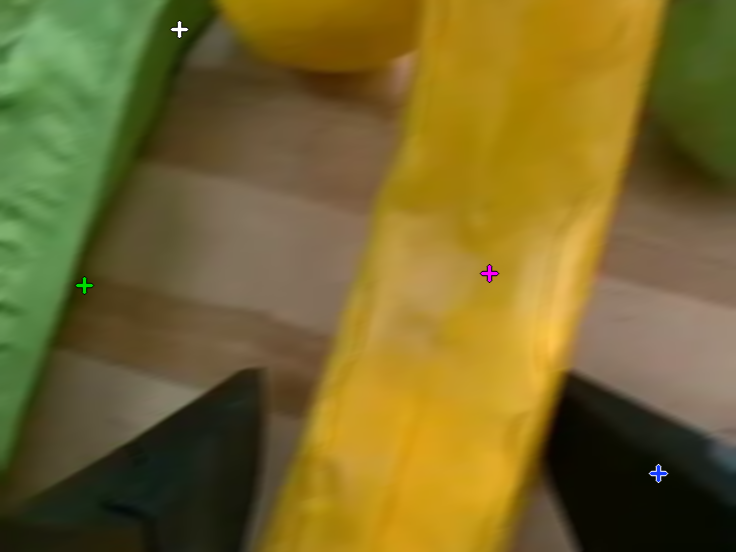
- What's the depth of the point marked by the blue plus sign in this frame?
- About 2.8 inches.
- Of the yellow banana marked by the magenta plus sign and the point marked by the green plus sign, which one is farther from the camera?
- The point marked by the green plus sign.
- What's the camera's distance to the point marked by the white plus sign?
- About 4.8 inches.
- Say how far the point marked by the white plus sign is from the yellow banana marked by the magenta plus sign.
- About 3.3 inches.
